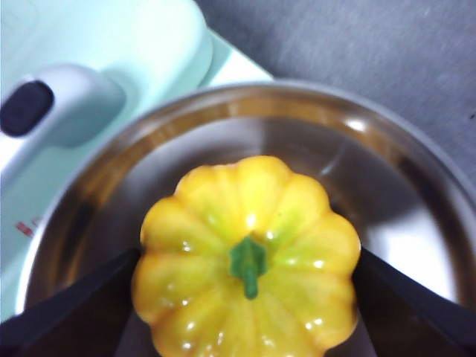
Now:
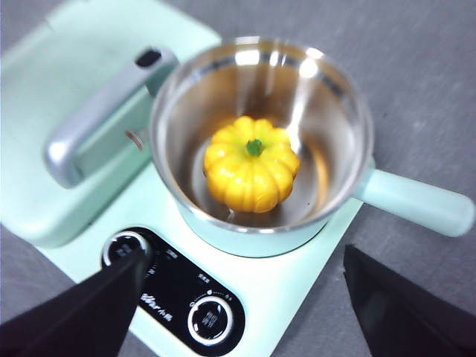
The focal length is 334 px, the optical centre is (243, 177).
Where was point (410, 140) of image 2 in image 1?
out of view
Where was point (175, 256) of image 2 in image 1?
out of view
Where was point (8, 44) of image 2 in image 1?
out of view
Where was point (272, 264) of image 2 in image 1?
out of view
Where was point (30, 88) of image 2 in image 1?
out of view
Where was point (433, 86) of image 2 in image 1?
out of view
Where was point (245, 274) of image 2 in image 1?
out of view
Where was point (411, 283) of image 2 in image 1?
on the gripper
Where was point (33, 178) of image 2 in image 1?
out of view
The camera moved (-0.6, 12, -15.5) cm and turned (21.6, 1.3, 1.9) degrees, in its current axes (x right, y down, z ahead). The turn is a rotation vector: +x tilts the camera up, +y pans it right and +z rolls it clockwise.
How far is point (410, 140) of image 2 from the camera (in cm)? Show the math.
Same point in image 1: out of view, so can't triangulate
Depth ≈ 39.8 cm
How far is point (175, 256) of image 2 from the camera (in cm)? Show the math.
Same point in image 1: out of view, so can't triangulate
Depth ≈ 28.1 cm
